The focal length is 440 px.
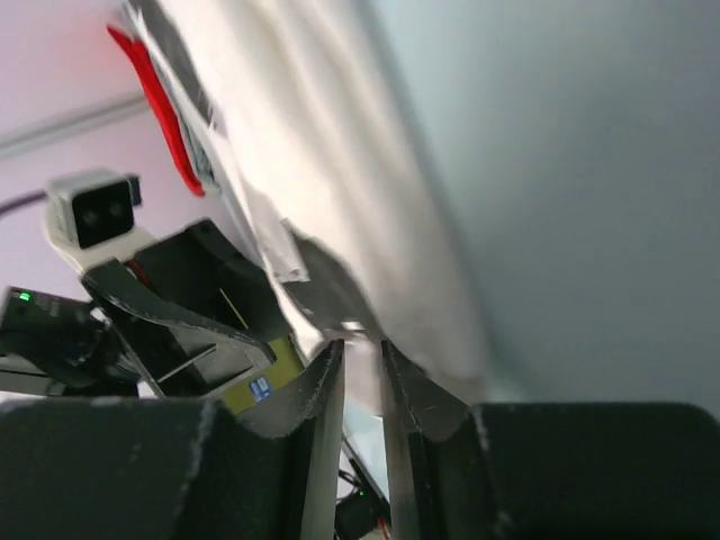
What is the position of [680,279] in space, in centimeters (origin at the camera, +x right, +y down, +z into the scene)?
(5.3, 0.3, 7.3)

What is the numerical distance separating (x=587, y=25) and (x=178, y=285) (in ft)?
0.912

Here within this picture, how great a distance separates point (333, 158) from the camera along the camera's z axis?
132 millimetres

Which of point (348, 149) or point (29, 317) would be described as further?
point (29, 317)

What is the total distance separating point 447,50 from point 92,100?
842 millimetres

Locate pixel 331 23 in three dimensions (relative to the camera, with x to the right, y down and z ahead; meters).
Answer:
(-0.009, -0.065, 0.119)

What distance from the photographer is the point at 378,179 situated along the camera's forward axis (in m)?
0.127

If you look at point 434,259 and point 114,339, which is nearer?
point 434,259

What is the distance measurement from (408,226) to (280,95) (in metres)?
0.059

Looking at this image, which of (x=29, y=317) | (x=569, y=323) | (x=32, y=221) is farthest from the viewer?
(x=32, y=221)

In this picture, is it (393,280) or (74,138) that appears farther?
(74,138)

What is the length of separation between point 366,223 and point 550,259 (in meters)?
0.055

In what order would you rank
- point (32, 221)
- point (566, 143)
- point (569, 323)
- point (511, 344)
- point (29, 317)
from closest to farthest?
point (566, 143) < point (569, 323) < point (511, 344) < point (29, 317) < point (32, 221)

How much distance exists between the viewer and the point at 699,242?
2.64 inches

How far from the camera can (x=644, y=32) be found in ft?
0.201

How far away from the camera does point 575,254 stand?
91 millimetres

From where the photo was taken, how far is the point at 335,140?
0.425ft

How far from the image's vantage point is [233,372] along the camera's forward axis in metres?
0.283

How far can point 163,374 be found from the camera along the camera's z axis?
28.6 centimetres

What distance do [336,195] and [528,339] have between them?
69 millimetres

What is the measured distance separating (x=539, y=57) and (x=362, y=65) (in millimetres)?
54

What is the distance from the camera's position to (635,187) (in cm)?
7.3

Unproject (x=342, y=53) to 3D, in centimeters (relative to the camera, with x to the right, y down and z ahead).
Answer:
(-0.6, -5.7, 12.0)
